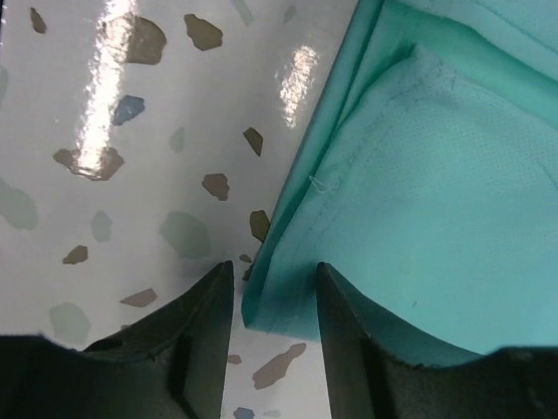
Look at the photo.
Between point (267, 39) and point (186, 336), the one that comes first in depth is point (186, 336).
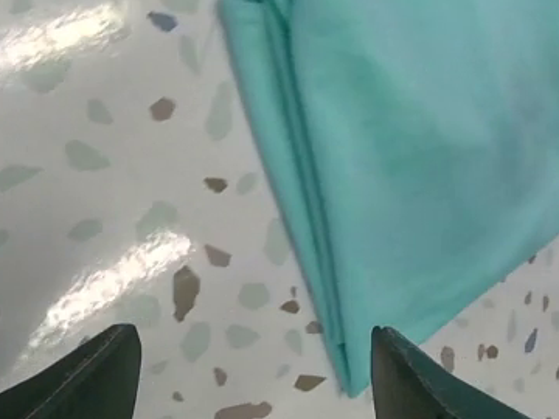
Between point (538, 135) and point (149, 100), the one that comes first in depth is point (149, 100).
